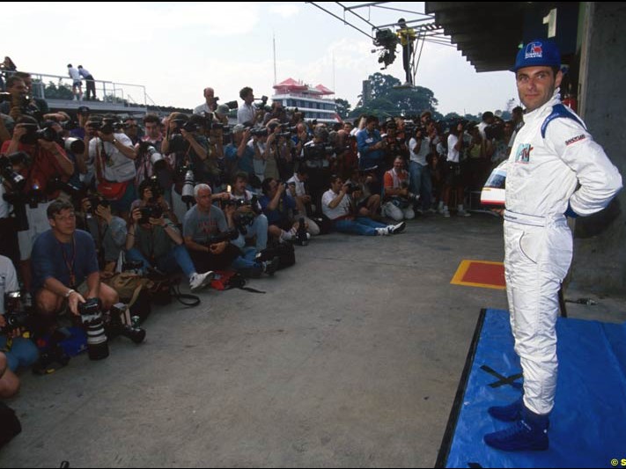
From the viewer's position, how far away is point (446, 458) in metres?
2.25

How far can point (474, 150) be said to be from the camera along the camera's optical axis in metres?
8.99

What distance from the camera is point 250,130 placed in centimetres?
659

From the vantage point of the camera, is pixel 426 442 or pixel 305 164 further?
pixel 305 164

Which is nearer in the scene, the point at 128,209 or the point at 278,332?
the point at 278,332

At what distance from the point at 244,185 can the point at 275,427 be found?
13.4 ft

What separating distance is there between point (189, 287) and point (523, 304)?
3837 mm

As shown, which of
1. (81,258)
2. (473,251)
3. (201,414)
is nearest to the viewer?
(201,414)

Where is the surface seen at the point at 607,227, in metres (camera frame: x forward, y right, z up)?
(4.29, 2.95, 0.07)

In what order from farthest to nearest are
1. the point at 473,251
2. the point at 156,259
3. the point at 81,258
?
1. the point at 473,251
2. the point at 156,259
3. the point at 81,258

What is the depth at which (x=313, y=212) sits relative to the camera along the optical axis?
7.80 meters

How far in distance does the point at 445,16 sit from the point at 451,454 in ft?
23.1

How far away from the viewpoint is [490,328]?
3.70 metres

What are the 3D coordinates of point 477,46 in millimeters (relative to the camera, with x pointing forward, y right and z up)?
(10923, 4202, 4810)

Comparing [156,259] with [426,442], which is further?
[156,259]

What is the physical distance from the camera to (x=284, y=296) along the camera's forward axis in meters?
4.69

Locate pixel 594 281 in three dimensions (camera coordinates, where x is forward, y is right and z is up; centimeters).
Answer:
(444, 292, -48)

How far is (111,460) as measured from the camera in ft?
7.55

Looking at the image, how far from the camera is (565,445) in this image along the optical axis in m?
2.35

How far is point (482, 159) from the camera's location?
916 centimetres

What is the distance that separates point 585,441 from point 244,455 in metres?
1.88

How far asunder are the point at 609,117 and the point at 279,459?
4.23m

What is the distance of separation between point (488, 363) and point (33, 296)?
12.2 feet
